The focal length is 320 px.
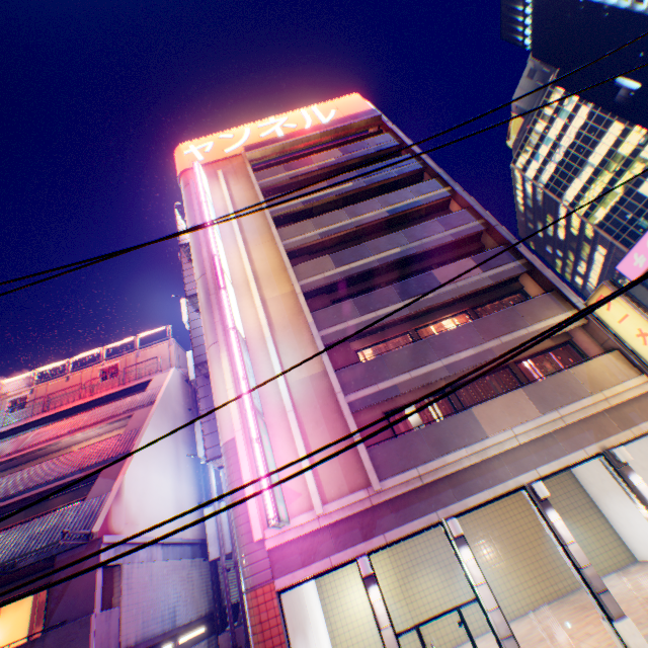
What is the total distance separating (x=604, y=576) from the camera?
14016 mm

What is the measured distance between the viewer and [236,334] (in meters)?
12.6

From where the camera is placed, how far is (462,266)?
49.5ft

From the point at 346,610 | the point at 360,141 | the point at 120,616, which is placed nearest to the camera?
the point at 120,616

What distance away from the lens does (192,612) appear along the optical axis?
13.2 meters

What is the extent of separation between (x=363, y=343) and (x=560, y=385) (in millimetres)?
7521

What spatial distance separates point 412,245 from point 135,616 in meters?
17.8

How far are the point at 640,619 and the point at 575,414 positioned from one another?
604 centimetres

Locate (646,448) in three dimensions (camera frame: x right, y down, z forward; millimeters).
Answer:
(12115, 4660, 12172)

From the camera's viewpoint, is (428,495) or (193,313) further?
(193,313)

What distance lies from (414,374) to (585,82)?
5794 centimetres

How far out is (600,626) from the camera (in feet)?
33.8

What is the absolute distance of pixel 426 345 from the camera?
1302 centimetres

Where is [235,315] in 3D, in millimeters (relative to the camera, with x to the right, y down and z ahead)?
(-3704, -360, 13547)

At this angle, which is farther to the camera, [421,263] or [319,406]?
[421,263]

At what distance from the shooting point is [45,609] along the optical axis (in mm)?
10469

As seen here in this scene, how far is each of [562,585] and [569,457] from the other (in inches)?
337

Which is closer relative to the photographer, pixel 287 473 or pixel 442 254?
pixel 287 473

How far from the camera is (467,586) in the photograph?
14594mm

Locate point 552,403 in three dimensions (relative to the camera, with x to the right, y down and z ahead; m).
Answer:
(7.90, 2.75, 11.21)

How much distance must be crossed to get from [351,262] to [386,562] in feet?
47.5

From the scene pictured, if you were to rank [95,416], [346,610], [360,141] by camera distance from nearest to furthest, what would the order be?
[346,610] < [95,416] < [360,141]

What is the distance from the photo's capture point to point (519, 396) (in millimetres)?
11477
